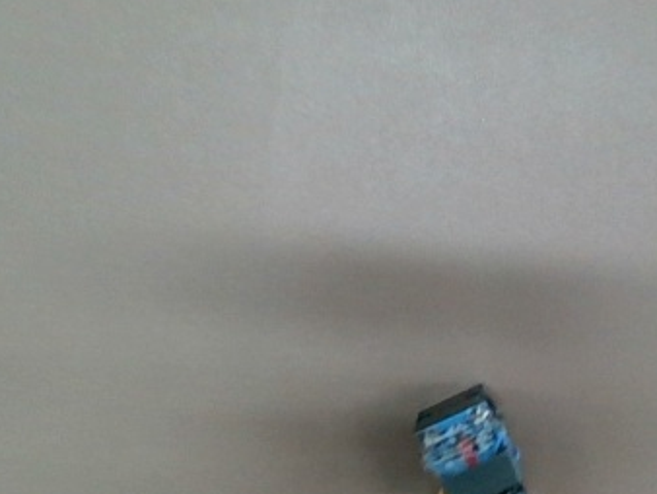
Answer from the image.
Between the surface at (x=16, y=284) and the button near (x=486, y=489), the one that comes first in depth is the button near (x=486, y=489).
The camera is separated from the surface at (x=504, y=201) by 315mm.
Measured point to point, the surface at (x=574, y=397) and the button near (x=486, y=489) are 60mm apart.
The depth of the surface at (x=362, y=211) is 325mm.
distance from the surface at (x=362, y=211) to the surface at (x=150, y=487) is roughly 160mm
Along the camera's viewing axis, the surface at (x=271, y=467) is 343mm out.
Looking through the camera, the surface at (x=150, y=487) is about 352mm away.
